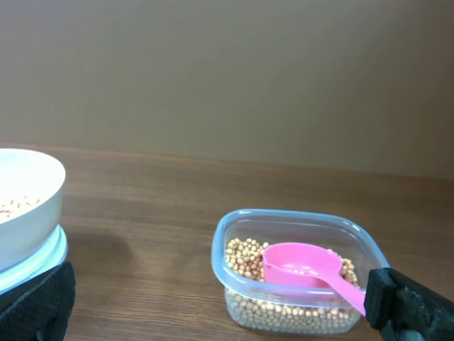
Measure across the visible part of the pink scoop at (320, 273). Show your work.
Real span ≈ 8.6 cm
Edges: (263, 253), (352, 284)
Span in pixels = sqrt((352 - 263)^2 + (284 - 253)^2) = 94 px
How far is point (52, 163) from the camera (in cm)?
34.4
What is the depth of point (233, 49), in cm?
54.6
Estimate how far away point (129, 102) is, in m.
0.59
